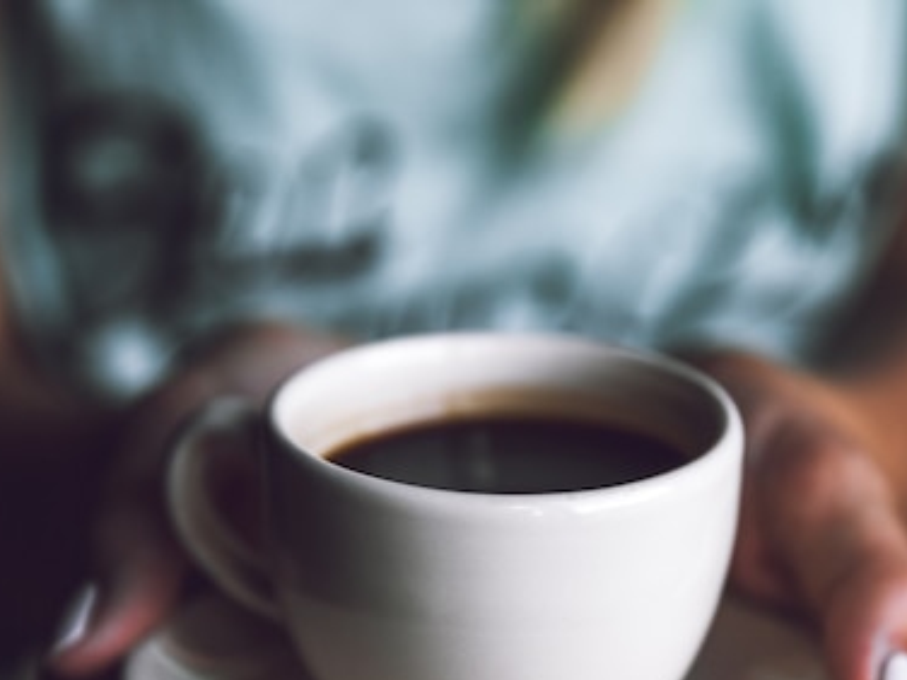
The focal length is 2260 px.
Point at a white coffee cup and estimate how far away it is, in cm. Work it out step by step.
Pixel: (471, 560)
Edges: (172, 512), (722, 575)
Span in pixels = √((722 − 172)² + (575 − 512)²) = 554 px
Real span ≈ 10.8 cm
Distance = focal length × real span ÷ span in pixels = 2260 × 10.8 ÷ 554 = 44.1 cm
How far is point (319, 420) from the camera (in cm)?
47.4
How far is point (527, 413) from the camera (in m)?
0.50
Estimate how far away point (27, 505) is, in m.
0.63
